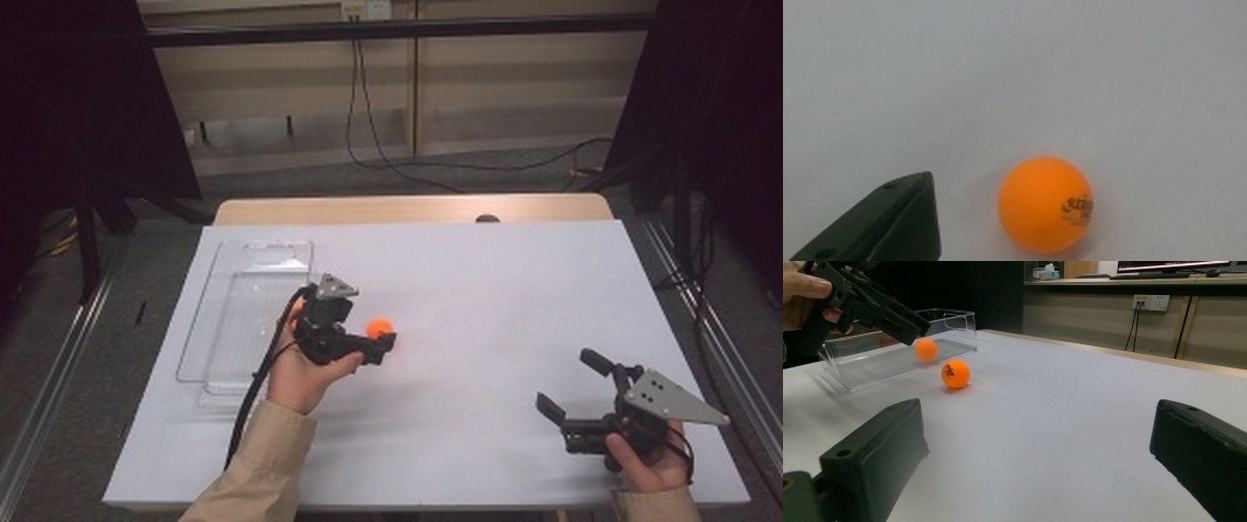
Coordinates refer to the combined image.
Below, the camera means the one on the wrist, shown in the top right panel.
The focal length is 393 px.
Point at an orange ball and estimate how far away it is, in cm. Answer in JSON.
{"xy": [1045, 206], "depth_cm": 14.8}
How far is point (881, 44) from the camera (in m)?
0.229
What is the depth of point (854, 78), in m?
0.214
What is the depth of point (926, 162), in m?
0.192
